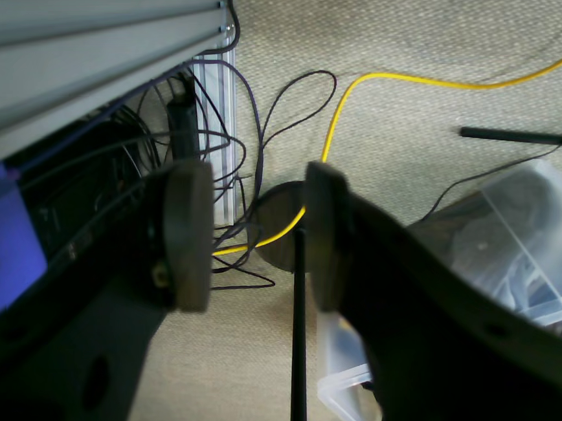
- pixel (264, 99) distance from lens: 24.4 inches
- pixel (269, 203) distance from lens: 27.9 inches
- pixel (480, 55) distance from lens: 22.5 inches
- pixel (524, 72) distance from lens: 23.0 inches
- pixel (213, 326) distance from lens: 37.7 inches
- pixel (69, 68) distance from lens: 6.8 inches
